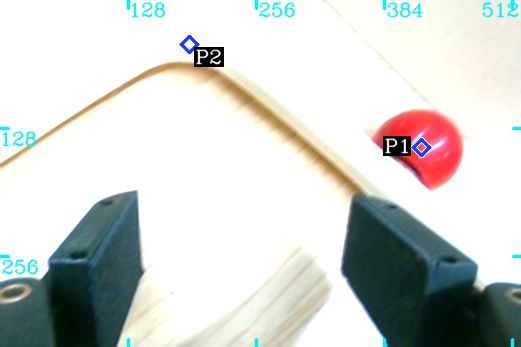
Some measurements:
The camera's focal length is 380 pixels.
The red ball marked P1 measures 23 millimeters across.
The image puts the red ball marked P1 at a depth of 106 millimeters.
